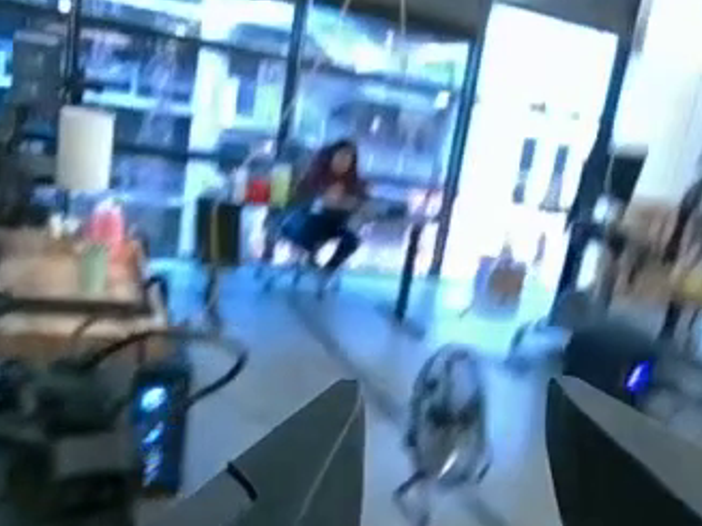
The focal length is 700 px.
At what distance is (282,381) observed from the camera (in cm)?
385.3

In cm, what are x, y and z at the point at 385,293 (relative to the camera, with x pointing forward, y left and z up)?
(543.9, -27.7, -23.8)

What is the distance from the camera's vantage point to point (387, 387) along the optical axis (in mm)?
3995

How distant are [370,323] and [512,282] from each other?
1.15m

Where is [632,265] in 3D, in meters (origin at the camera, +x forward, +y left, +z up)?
(4.132, -1.715, -0.013)

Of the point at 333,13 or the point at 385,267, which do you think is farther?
the point at 385,267

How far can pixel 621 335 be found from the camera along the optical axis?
3858 millimetres

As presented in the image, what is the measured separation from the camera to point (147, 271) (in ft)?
6.95

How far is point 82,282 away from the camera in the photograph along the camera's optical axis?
1.85 m

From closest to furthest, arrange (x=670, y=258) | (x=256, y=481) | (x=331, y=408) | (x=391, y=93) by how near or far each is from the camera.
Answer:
(x=256, y=481) < (x=331, y=408) < (x=670, y=258) < (x=391, y=93)

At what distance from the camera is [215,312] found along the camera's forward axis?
190.68 inches

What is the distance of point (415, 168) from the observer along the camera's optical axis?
5169 millimetres

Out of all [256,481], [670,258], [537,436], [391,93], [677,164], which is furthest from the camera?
[391,93]

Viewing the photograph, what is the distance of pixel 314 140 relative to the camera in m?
4.90

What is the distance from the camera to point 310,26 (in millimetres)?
4748

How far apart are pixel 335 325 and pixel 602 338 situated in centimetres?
188.9

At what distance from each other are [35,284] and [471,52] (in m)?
3.99

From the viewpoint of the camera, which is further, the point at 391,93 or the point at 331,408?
the point at 391,93

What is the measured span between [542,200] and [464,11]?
147.0 cm

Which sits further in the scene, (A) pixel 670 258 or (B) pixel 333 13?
(B) pixel 333 13

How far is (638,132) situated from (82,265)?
12.986 feet

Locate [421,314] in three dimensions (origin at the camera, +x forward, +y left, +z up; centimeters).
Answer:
(534.9, -55.3, -40.0)

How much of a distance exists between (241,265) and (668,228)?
285.0cm
